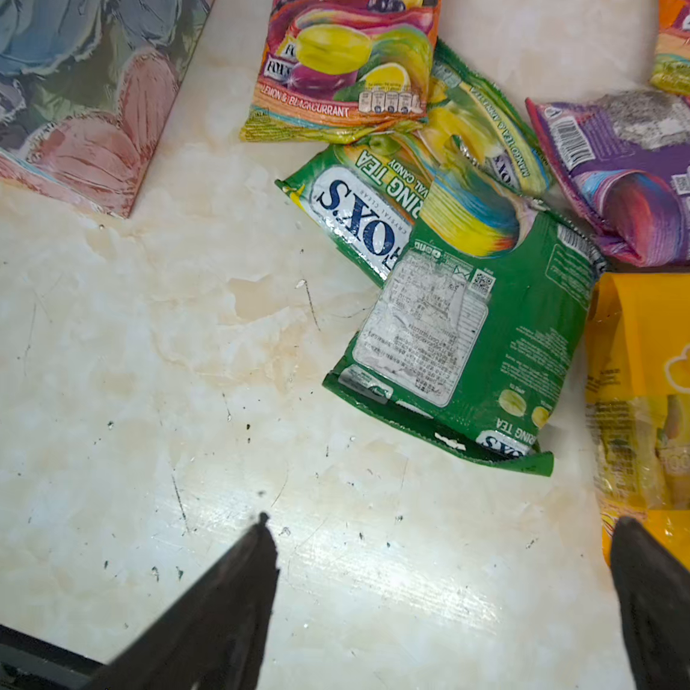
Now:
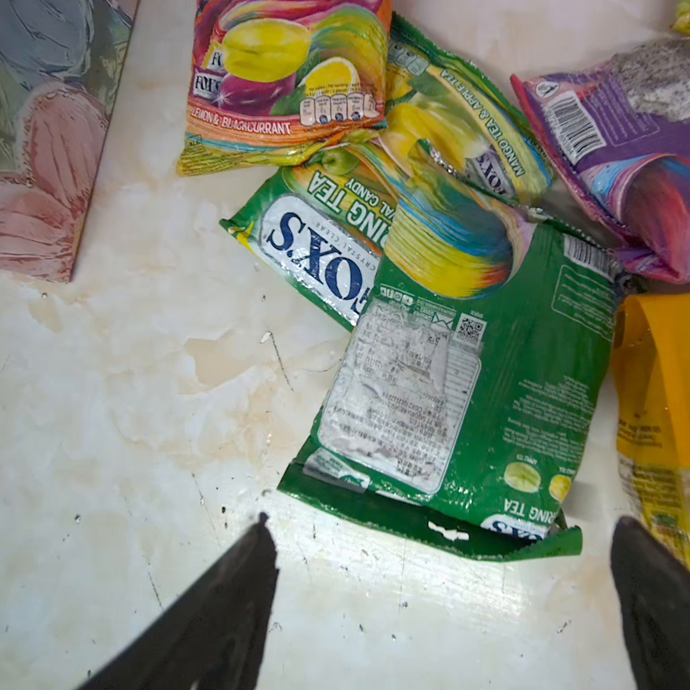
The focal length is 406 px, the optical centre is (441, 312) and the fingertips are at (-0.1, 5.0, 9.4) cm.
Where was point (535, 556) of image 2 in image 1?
[517, 468]
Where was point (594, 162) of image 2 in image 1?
[585, 169]
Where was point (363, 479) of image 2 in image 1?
[388, 390]
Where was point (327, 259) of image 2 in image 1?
[366, 221]
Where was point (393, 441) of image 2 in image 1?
[413, 363]
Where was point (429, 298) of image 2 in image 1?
[453, 253]
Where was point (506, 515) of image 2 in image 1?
[497, 431]
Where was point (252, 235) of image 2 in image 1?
[303, 195]
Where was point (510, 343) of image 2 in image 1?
[511, 297]
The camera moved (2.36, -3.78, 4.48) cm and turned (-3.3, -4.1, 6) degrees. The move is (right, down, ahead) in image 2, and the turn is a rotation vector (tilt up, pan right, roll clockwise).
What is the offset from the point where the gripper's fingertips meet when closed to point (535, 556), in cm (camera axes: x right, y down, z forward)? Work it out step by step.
Match in image 1: (517, 468)
Lens distortion: small
Corrected for the turn = (517, 468) rotated by (3.3, 4.1, -6) degrees = (560, 434)
Shift in y = 434 − 556 = -122 px
Pixels from centre = 434 − 312 = 122 px
Depth = (focal length × move down − pixels from centre × move ahead) / shift = (406 × (-3.78) − 122 × 4.48) / (-122) = (-1534.68 − 546.56) / (-122) = -2081.24 / (-122) = 17.1 cm
Right of the camera ≈ 4.0 cm
Down from the camera ≈ 9.7 cm
Offset = (right, down, depth) − fingertips = (4.0, 9.7, 17.1) − (-0.1, 5.0, 9.4) = (4.1, 4.7, 7.7) cm
Would the fingertips close on that exact spot? no
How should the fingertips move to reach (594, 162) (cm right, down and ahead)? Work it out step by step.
Match in image 1: (585, 169)
Lens distortion: small, but non-square pixels can throw off triangulation
Depth ≈ 18.2 cm
Right of the camera ≈ 6.9 cm
Down from the camera ≈ -6.3 cm
Offset = (right, down, depth) − fingertips = (6.9, -6.3, 18.2) − (-0.1, 5.0, 9.4) = (7.0, -11.3, 8.8) cm
Would the fingertips close on that exact spot? no
